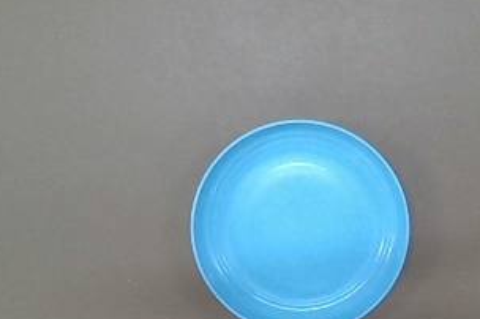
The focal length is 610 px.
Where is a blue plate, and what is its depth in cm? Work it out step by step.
Location: (300, 207)
Opposite edges: (191, 228), (408, 228)
Size in pixels = 408 - 191 = 217 px
True size ~ 19.6 cm
Depth = focal length * true size / size in pixels = 610 * 19.6 / 217 = 55.1 cm
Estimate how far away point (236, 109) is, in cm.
56.5
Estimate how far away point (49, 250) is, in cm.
58.3
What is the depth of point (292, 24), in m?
0.555
